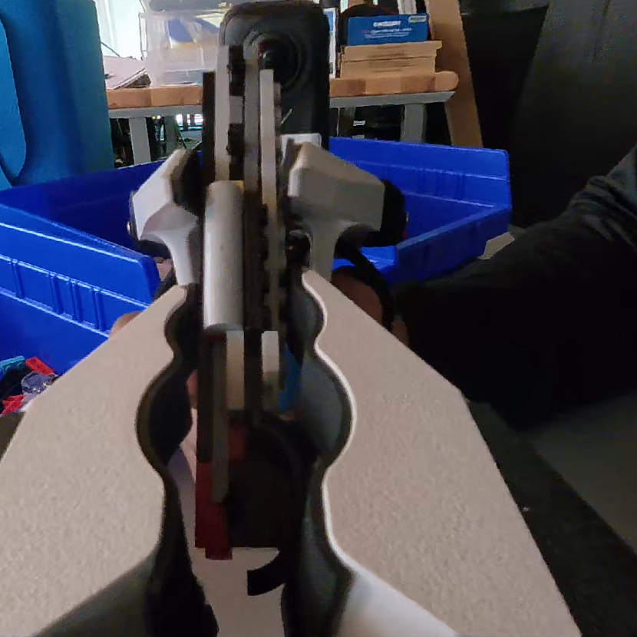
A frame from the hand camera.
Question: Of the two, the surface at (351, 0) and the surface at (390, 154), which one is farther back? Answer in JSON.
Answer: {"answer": "surface at (351, 0)"}

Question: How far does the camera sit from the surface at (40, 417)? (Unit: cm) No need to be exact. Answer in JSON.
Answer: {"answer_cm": 9}

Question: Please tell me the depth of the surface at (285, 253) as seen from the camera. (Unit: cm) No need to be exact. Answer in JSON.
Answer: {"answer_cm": 14}

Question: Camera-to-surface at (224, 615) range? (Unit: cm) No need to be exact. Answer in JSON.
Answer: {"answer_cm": 24}

